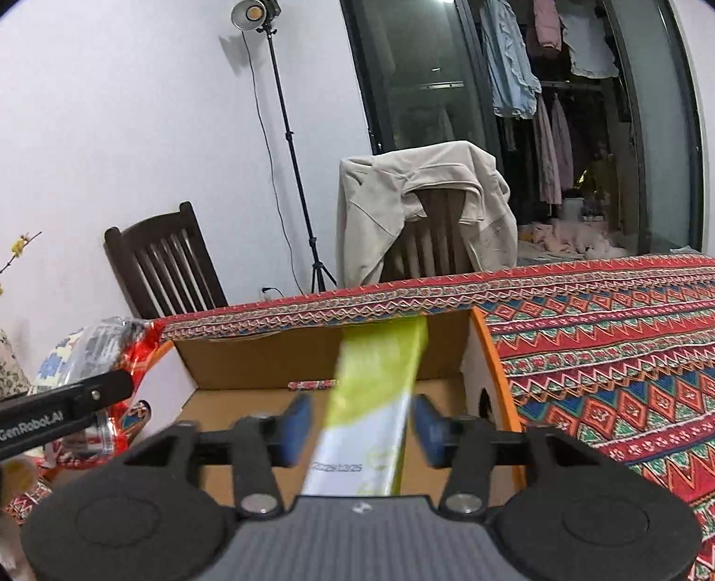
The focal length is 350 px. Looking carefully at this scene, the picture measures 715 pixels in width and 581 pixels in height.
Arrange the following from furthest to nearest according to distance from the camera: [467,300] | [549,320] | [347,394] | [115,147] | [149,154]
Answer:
[149,154]
[115,147]
[467,300]
[549,320]
[347,394]

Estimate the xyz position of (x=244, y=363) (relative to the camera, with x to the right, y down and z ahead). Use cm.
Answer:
(-12.0, 7.6, 34.9)

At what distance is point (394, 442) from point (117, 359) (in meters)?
0.18

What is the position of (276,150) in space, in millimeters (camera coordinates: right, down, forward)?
(-410, -716, 1631)

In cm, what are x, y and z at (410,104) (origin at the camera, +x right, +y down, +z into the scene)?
(28.9, -105.4, 174.3)

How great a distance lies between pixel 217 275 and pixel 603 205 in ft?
12.11

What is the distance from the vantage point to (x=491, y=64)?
1.95m

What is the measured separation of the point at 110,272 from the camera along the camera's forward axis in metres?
0.74

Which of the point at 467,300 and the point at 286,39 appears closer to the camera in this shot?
the point at 467,300

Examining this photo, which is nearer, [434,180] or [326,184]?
[434,180]

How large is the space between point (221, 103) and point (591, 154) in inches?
131.85

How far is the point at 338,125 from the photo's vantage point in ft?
5.43

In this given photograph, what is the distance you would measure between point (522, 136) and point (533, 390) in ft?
10.12

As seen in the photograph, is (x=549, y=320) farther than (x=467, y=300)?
No

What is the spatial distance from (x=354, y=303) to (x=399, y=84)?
5.509 feet

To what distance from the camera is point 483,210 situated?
3.266 feet

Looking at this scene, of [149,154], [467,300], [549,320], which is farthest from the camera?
[149,154]

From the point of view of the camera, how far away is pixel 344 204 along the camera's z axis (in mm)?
1102

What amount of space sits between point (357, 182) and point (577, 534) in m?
1.09

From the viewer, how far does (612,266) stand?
0.47 m

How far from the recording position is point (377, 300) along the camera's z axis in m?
0.52

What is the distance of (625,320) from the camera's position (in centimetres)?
33.1

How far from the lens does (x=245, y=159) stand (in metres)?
1.50
